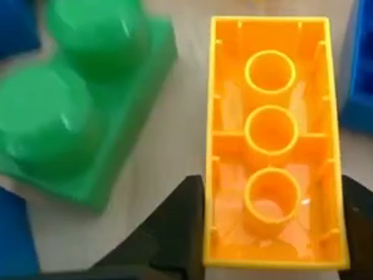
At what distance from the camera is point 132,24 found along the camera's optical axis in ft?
0.360

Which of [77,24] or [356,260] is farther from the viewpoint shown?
[77,24]

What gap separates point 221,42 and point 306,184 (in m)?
0.041

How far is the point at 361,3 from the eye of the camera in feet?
0.397

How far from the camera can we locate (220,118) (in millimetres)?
100

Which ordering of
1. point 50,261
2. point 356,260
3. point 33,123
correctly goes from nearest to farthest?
1. point 356,260
2. point 33,123
3. point 50,261

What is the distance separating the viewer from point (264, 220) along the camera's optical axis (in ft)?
0.272

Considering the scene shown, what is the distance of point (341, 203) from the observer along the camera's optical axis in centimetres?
8.6

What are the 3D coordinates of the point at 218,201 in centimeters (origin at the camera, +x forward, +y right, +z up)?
(9.4, 0.8, -1.4)

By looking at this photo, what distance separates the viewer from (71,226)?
127mm

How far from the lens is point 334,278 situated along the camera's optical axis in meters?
0.113

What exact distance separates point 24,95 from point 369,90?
0.311 feet

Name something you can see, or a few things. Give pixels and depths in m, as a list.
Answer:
- green two-stud brick (77,90): 0.105 m
- orange brick (275,143): 0.099 m

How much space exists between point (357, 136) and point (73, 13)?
93 millimetres

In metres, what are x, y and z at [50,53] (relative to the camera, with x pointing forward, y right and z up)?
(0.150, -0.048, 0.031)

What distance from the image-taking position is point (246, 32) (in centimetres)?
10.1

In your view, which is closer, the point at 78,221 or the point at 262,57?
the point at 262,57
